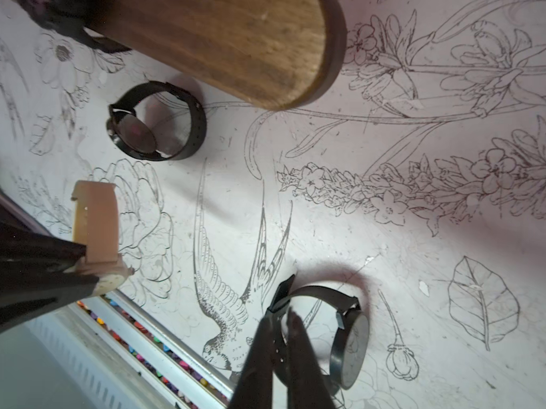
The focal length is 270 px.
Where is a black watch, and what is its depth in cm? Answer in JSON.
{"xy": [132, 137], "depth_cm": 21.2}
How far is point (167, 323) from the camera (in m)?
0.252
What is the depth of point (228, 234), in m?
0.216
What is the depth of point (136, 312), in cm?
26.6
